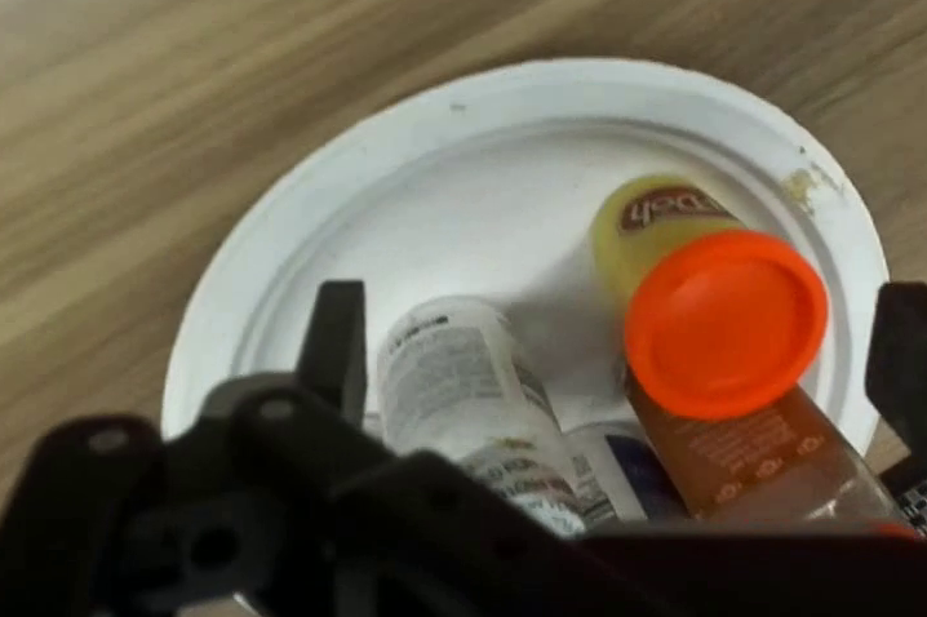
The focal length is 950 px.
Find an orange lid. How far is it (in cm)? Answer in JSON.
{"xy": [728, 309], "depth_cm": 23.2}
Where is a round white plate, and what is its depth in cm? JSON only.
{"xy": [442, 202], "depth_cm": 26.4}
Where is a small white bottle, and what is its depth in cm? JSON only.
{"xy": [458, 389], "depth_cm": 24.1}
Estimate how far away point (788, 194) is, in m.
0.26
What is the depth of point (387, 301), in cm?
27.5
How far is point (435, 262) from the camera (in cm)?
27.2
